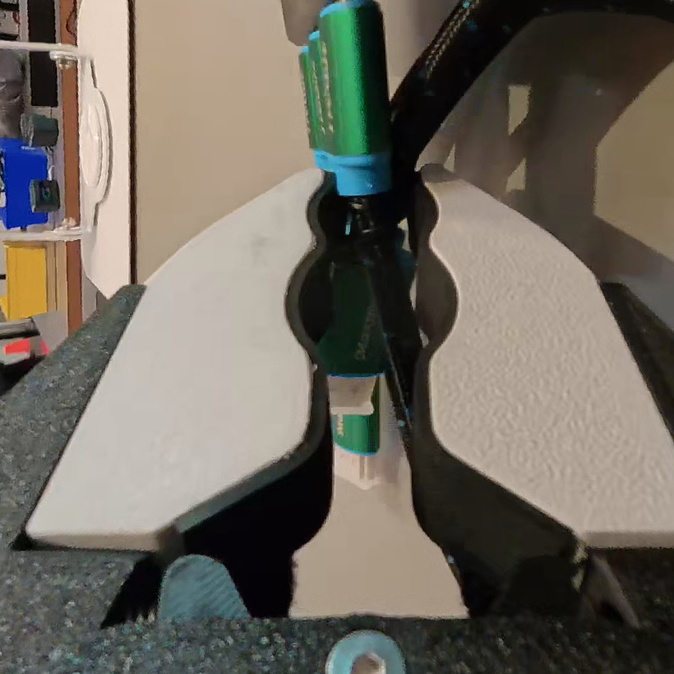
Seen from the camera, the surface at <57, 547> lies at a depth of 2.7 inches.
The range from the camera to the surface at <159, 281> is 3.8 inches.
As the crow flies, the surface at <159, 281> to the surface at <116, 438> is 1.1 inches.
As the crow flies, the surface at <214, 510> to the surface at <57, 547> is 0.6 inches.
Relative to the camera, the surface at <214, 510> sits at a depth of 2.8 inches.
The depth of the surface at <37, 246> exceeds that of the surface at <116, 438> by 72.1 inches.
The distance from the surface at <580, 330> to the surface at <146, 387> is 2.2 inches.
